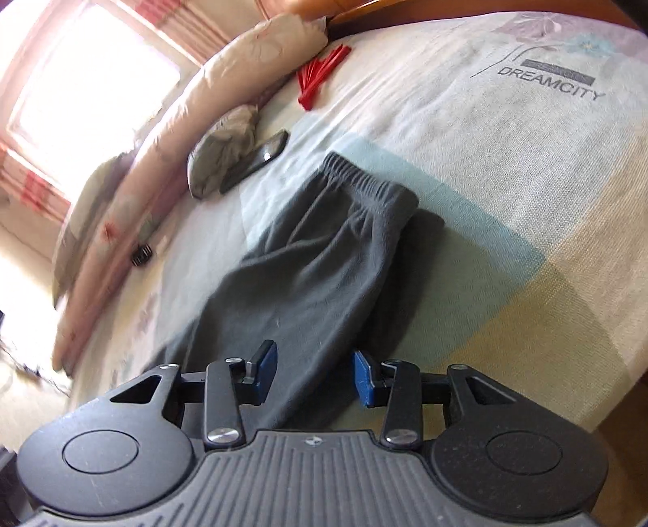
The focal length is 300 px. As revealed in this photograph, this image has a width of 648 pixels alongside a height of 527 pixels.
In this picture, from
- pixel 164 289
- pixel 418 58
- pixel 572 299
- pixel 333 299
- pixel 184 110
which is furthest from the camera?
pixel 184 110

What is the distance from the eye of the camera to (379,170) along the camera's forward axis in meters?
0.23

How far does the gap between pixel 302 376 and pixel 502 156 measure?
0.18 meters

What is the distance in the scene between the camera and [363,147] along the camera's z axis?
0.27 metres

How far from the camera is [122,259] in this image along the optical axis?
91.0 cm

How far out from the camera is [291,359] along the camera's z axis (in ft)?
0.54

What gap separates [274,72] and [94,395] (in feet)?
3.26

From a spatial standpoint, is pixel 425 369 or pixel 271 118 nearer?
pixel 425 369

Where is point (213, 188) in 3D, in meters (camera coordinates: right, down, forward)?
(-0.208, -0.187, 0.584)

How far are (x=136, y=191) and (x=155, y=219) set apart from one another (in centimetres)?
11.8

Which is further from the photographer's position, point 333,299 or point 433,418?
point 333,299

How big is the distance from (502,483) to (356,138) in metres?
0.31

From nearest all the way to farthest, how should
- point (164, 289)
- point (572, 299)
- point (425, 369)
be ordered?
point (572, 299) < point (425, 369) < point (164, 289)

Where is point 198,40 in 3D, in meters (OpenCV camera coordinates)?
(-0.870, -1.792, 1.620)

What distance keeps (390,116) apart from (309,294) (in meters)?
0.21

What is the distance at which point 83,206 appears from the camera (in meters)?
0.83

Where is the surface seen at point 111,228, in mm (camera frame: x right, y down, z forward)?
(-660, -166, 816)

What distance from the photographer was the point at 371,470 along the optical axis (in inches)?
1.93

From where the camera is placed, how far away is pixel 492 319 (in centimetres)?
12.0

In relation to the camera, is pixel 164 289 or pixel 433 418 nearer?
pixel 433 418

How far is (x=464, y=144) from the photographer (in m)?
0.18

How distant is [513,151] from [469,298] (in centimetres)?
10.2

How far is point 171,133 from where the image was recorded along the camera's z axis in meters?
0.73
